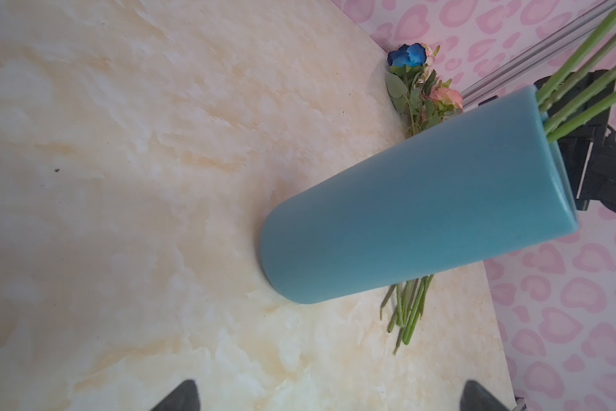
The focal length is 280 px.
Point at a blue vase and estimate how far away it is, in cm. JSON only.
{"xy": [464, 195], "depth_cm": 13.5}
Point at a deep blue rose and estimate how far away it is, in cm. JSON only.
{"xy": [409, 55], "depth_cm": 53.1}
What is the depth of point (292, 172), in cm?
31.0
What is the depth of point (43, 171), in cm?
16.9
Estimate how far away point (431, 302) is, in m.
0.453
